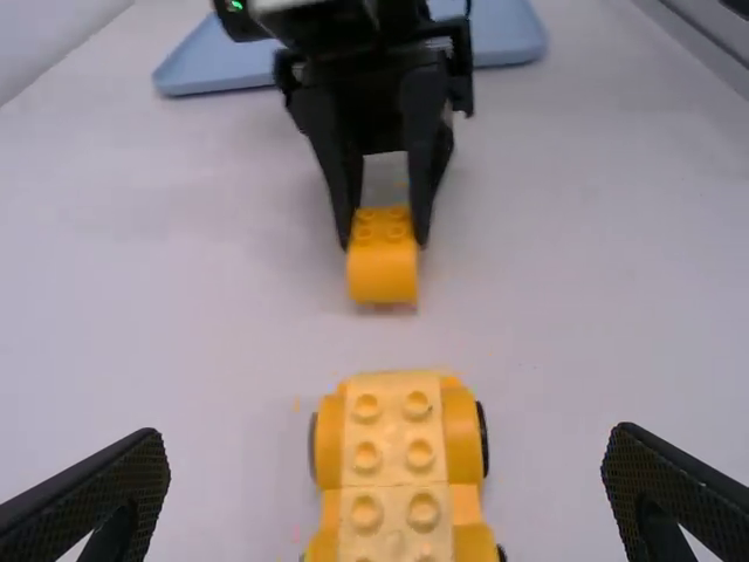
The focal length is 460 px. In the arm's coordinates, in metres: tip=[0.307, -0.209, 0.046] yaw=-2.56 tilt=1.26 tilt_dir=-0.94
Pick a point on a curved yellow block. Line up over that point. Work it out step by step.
Curved yellow block: pixel (459, 404)
Going straight down, the gripper lands at: (411, 519)
Offset right in the picture ≈ 0.017 m
Offset up in the picture ≈ 0.037 m
Picture right, in the arm's axes = (cos(yaw), sin(yaw)) = (cos(-2.56), sin(-2.56)) = (-0.836, -0.549)
Picture up, in the arm's axes = (-sin(yaw), cos(yaw)) = (0.549, -0.836)
Move = offset right · picture right + offset up · picture up = 0.017 · (-0.836, -0.549) + 0.037 · (0.549, -0.836) = (0.006, -0.040) m
Goal = tip + move = (0.307, -0.209) + (0.006, -0.040) = (0.313, -0.249) m
Length of the move = √(0.006² + (-0.040)²) = 0.040 m
Already lined up (within 0.02 m)? 0.040 ≥ 0.02, so no
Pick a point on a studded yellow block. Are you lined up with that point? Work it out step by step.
Studded yellow block: pixel (383, 248)
Going straight down, the gripper lands at: (411, 519)
Offset right in the picture ≈ -0.009 m
Offset up in the picture ≈ 0.122 m
Picture right, in the arm's axes = (cos(yaw), sin(yaw)) = (cos(-2.56), sin(-2.56)) = (-0.836, -0.549)
Picture up, in the arm's axes = (-sin(yaw), cos(yaw)) = (0.549, -0.836)
Move = offset right · picture right + offset up · picture up = -0.009 · (-0.836, -0.549) + 0.122 · (0.549, -0.836) = (0.075, -0.097) m
Goal = tip + move = (0.307, -0.209) + (0.075, -0.097) = (0.382, -0.306) m
Length of the move = √(0.075² + (-0.097)²) = 0.123 m
Lined up (within 0.02 m)? 0.123 ≥ 0.02, so no
